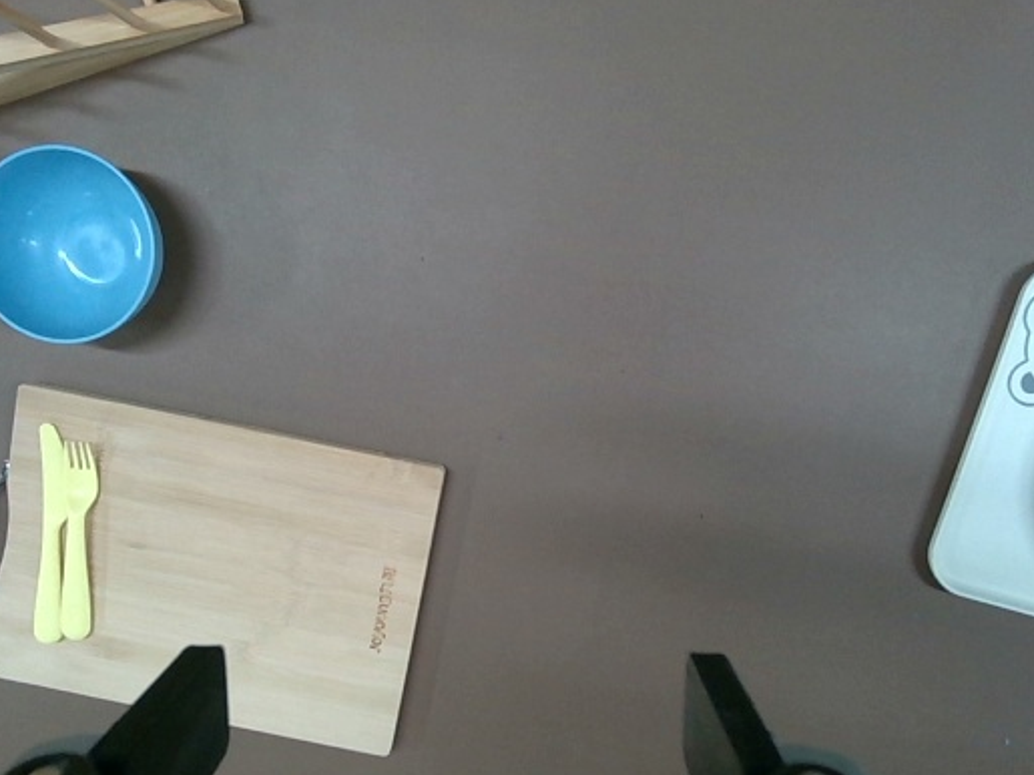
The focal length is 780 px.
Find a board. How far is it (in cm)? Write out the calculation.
Position in the image: (239, 575)
Edge pixels: (6, 531), (419, 613)
Size in pixels = √((419 − 6)² + (613 − 531)²) = 421 px
Physical size ≈ 32.8 cm
Depth = focal length × physical size ÷ size in pixels = 780 × 32.8 ÷ 421 = 60.8 cm
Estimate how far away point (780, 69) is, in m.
0.565
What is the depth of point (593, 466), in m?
0.599
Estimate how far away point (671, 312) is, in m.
0.586
